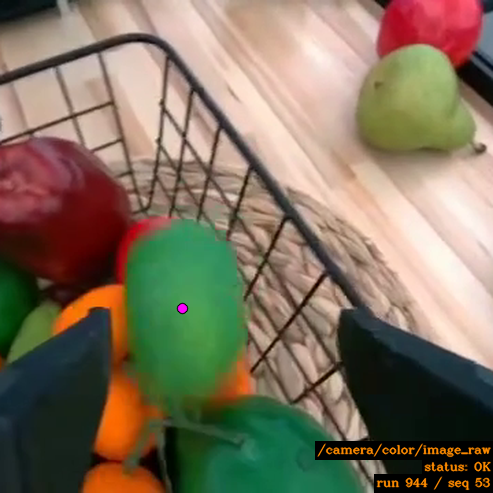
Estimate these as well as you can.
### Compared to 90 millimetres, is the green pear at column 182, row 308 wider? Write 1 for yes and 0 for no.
0

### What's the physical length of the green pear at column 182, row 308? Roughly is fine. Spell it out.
seventy millimetres

